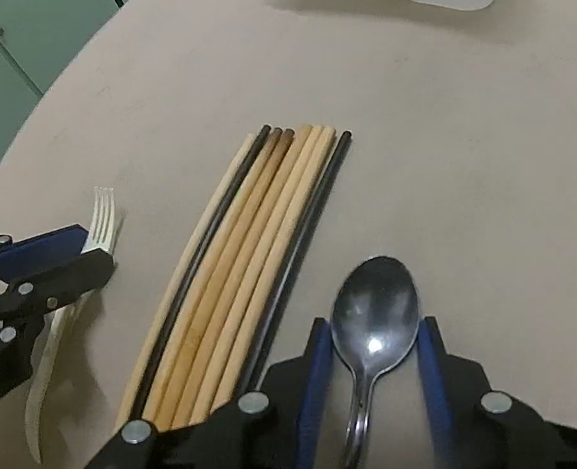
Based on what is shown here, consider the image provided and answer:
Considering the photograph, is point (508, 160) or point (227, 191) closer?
point (508, 160)

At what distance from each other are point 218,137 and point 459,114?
0.394 ft

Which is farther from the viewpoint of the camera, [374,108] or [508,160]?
[374,108]

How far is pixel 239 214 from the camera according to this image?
0.168m

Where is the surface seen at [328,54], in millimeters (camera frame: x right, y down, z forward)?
(19, -101, 204)

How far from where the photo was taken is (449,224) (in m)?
0.139

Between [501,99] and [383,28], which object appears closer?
[501,99]

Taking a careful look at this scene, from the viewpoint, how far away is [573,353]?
4.05 inches

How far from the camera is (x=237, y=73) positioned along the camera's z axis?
22.0 centimetres

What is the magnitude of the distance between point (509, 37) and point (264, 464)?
22.8 centimetres

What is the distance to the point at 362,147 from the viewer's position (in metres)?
0.167

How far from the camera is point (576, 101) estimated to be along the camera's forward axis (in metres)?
0.144

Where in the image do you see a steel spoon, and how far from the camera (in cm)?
(374, 312), 12.3 cm

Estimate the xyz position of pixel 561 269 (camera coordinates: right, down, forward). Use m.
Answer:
(0.098, 0.013, 0.117)

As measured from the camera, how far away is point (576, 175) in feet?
0.425

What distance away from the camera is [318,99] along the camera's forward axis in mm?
189

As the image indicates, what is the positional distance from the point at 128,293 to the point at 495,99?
0.641ft

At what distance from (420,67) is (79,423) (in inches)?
9.65
